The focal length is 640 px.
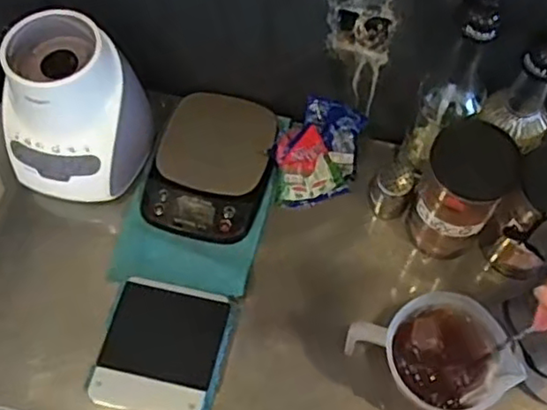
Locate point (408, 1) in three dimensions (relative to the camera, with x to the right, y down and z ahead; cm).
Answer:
(13.9, -21.0, 65.4)

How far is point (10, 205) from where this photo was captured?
0.83 m

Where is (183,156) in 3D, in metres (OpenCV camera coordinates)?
(-0.116, -0.063, 0.826)

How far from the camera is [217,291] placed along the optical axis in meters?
0.77

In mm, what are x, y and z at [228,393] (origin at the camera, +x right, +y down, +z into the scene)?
(-51, 213, 728)

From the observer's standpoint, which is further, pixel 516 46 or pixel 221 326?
pixel 221 326

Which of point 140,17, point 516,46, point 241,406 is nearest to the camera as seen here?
point 516,46

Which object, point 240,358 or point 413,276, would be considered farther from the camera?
point 413,276

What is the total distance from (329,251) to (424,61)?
0.26 m

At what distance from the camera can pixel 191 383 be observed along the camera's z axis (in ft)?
2.34

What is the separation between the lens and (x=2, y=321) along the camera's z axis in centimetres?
77.8

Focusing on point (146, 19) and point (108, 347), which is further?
point (146, 19)

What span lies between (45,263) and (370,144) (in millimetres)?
463

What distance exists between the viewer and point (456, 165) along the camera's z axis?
0.65m

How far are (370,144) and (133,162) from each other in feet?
1.04

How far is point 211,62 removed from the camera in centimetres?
89.1

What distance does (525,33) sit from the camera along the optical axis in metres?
0.62

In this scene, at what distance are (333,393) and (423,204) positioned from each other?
23.8cm

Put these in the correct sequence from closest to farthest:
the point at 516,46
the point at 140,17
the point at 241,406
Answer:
the point at 516,46
the point at 241,406
the point at 140,17

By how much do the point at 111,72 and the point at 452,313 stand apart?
47.1 centimetres

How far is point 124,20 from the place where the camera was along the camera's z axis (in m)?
0.81

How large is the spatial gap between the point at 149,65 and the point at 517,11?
1.621ft

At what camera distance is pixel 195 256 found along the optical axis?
798 mm
